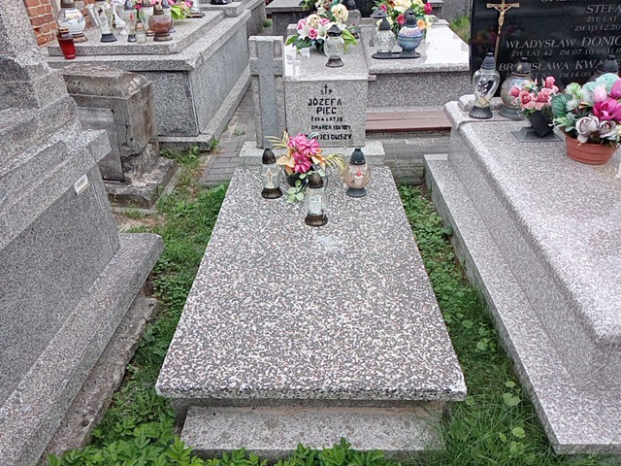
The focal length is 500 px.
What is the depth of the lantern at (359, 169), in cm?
251.6
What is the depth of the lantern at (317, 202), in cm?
222.5
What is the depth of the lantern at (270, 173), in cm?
248.2
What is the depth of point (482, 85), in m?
2.604
